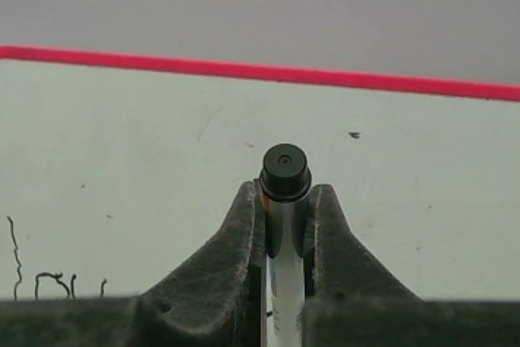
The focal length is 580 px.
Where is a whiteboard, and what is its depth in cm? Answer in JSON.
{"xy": [95, 167], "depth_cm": 24.5}
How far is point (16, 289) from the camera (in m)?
0.25
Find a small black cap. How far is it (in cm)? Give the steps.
Position in the image: (283, 177)
Endpoints: (277, 145), (291, 200)
Span in pixels = sqrt((291 - 277)^2 + (200 - 145)^2) = 57 px
True span: about 1.2 cm
Depth = focal length * true span / span in pixels = 580 * 1.2 / 57 = 12.2 cm
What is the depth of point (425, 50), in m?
0.62
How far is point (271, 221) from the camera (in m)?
0.12
